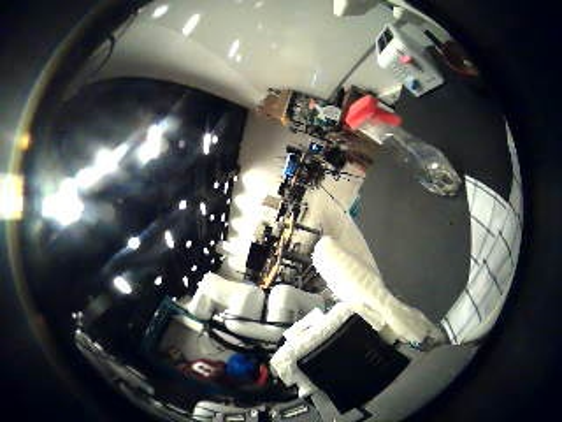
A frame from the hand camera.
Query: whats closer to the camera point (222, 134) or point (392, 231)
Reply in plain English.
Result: Point (392, 231) is nearer.
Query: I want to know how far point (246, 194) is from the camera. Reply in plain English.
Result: Somewhere near 675cm.
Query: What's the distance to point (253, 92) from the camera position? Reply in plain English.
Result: Looks like 222cm.
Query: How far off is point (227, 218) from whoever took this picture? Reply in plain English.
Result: Estimated at 731cm.
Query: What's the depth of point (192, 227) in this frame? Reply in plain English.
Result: Depth: 452cm.
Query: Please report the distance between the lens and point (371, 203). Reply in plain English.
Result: Somewhere near 44cm.
